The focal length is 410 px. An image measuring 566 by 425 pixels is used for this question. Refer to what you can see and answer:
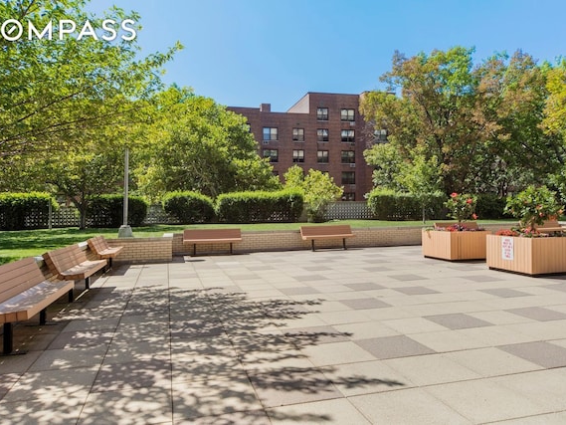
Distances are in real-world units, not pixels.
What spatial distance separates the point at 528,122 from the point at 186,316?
1416 inches

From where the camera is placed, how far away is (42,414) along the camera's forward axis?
9.81ft

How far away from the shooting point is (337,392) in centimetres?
334

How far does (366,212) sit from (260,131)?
89.6ft

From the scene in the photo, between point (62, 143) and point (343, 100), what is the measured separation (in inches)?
1936

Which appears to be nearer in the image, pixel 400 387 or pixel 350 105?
pixel 400 387

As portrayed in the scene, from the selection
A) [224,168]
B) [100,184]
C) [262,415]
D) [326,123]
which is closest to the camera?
[262,415]

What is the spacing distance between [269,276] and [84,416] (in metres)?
6.76

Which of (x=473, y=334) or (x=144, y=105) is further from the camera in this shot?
(x=144, y=105)

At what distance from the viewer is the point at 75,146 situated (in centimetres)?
789

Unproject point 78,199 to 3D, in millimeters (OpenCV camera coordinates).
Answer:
(-10937, -692, 21566)

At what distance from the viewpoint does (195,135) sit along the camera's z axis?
29.4 metres

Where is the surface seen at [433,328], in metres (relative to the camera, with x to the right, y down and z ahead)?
(1.88, 1.46, 5.16)

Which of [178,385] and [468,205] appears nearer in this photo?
[178,385]

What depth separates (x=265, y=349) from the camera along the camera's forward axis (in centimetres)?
443

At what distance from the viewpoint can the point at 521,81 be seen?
29794 millimetres

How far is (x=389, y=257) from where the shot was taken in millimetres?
13223

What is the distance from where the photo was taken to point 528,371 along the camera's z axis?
3.75m

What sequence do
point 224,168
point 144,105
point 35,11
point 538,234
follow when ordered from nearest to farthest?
point 35,11
point 144,105
point 538,234
point 224,168

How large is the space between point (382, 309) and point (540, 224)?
18.4ft

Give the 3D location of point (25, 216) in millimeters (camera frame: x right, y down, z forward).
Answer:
(-13788, 211, 21575)

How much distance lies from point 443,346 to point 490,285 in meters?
4.30

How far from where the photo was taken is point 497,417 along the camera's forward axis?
290cm
